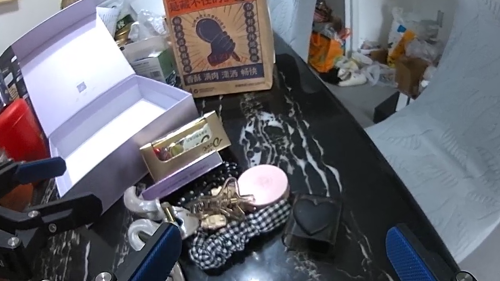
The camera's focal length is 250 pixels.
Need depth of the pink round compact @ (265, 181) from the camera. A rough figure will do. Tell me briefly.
9 inches.
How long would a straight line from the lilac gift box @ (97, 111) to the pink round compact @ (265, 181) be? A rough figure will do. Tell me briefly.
Around 15 inches.
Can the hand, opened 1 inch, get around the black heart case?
Nope.
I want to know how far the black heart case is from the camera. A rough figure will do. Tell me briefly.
About 7 inches.
